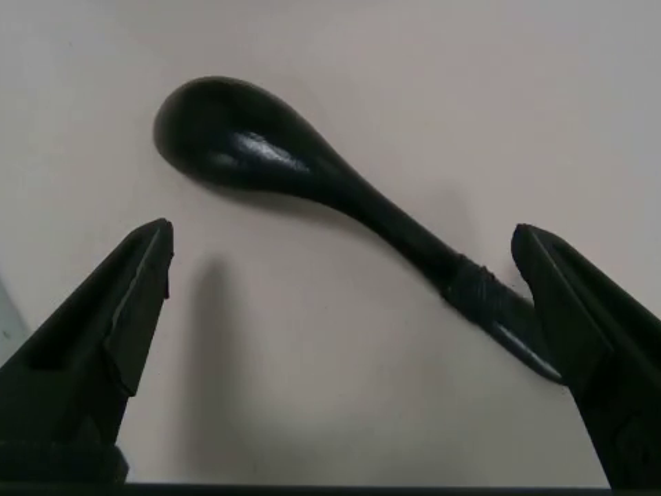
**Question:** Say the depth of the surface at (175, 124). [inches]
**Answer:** approximately 6.1 in

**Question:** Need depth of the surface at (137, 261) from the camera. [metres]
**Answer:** approximately 0.104 m

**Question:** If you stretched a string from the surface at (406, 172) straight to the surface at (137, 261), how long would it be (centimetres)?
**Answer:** approximately 12.9 cm

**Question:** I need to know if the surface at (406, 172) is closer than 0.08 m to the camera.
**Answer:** nope

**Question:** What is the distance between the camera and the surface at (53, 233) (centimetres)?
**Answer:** approximately 16.3 cm

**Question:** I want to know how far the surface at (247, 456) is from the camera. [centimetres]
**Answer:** approximately 15.3 cm

